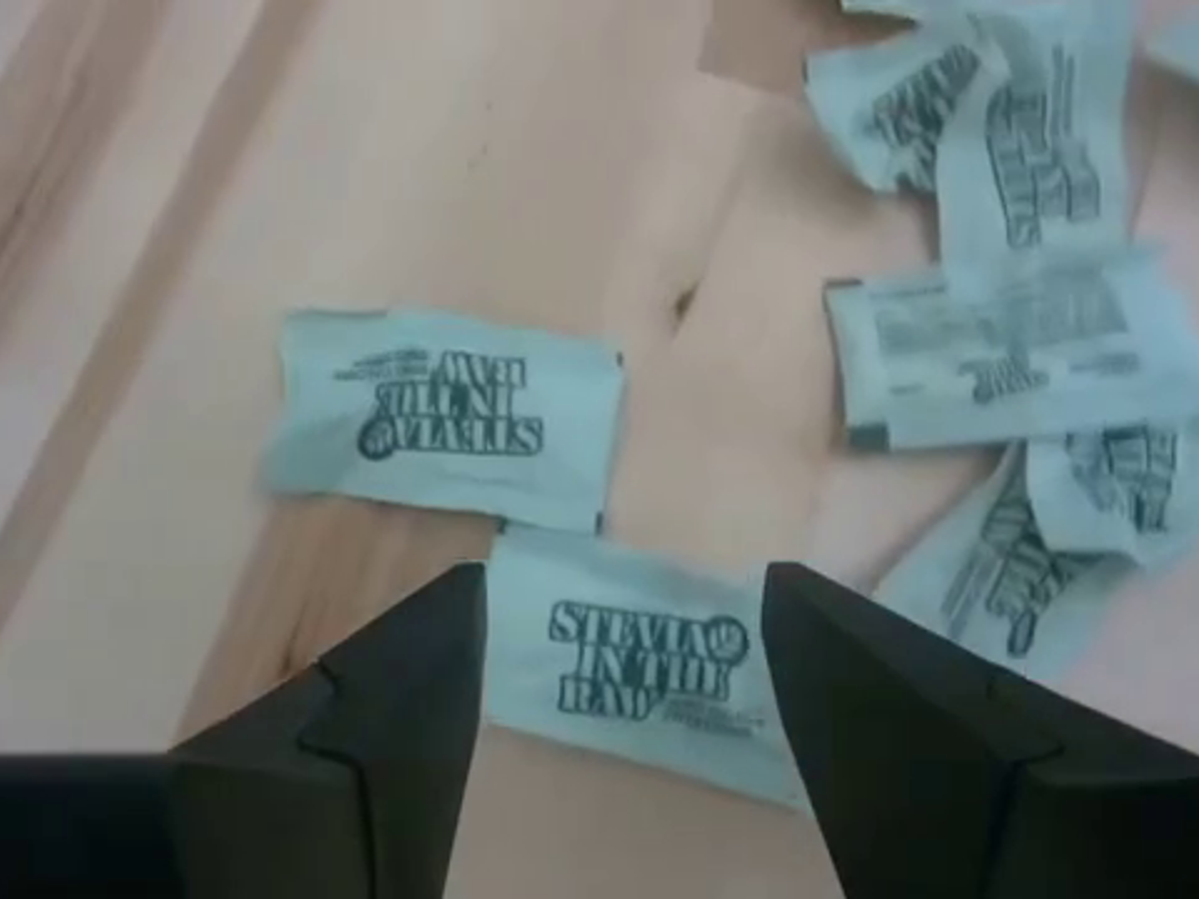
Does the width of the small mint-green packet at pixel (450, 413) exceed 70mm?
No

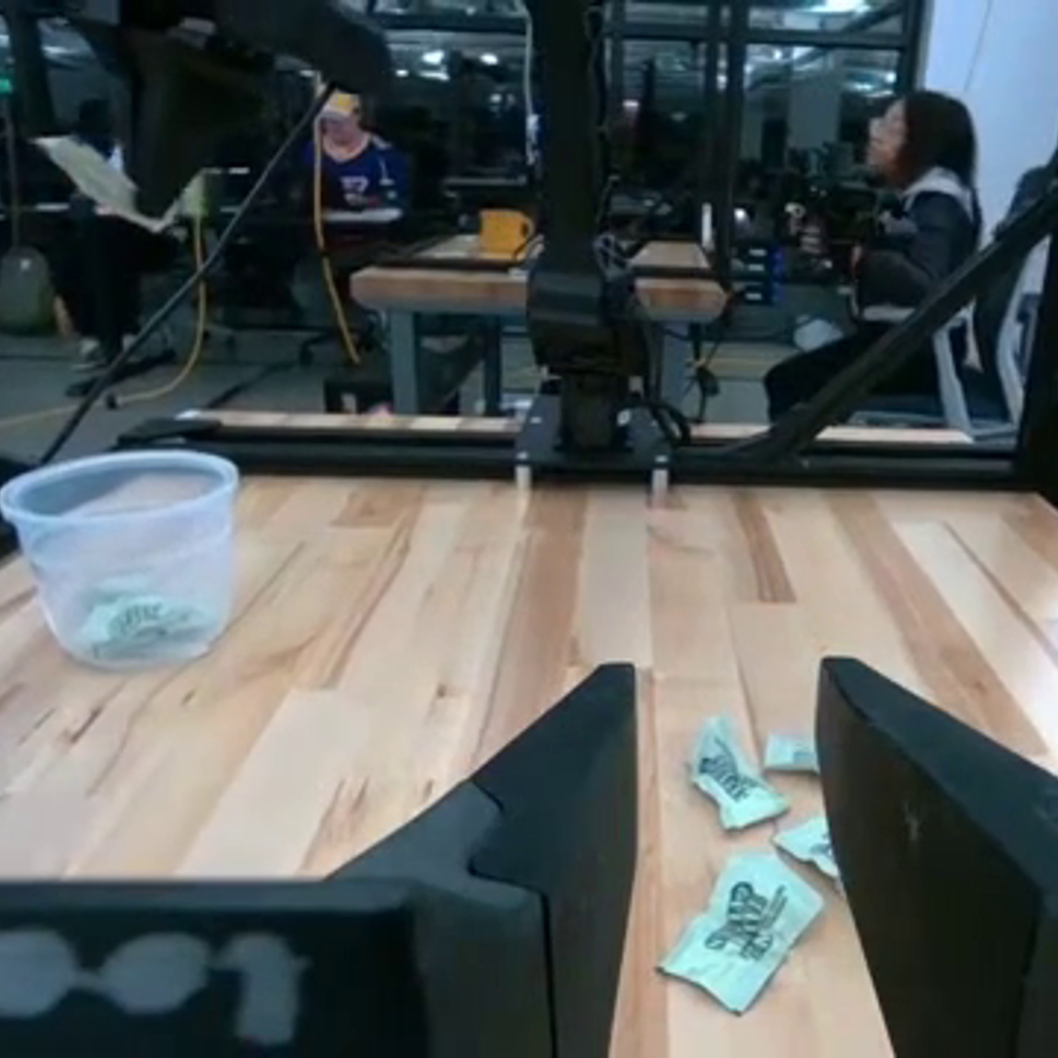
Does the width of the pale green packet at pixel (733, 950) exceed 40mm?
No

